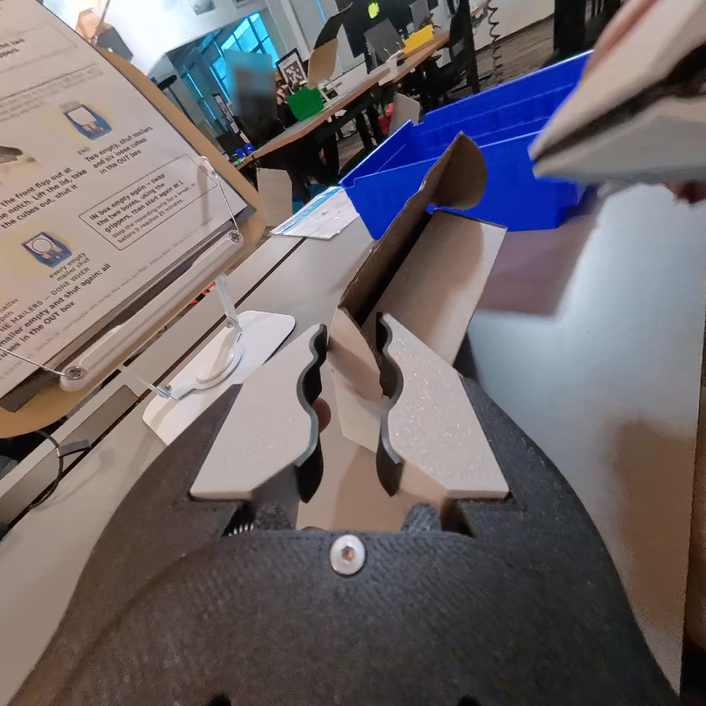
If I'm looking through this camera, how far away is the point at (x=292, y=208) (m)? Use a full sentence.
The point at (x=292, y=208) lies at roughly 2.857 metres from the camera.
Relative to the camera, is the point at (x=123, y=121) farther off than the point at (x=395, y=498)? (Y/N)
Y
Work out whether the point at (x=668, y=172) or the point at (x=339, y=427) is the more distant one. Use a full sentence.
Of the point at (x=668, y=172) and the point at (x=339, y=427), the one with the larger depth is the point at (x=339, y=427).
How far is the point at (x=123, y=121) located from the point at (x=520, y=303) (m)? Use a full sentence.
The point at (x=520, y=303) lies at a distance from the point at (x=123, y=121) of about 0.421 metres.
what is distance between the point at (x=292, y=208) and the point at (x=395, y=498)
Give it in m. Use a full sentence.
Going straight from the point at (x=292, y=208) to the point at (x=395, y=498) covers 3.102 metres.
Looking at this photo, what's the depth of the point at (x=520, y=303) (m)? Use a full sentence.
The z-distance from the camera to the point at (x=520, y=303) is 0.276 metres.
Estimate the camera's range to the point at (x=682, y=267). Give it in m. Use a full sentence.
The distance from the camera to the point at (x=682, y=267) is 0.232 metres.
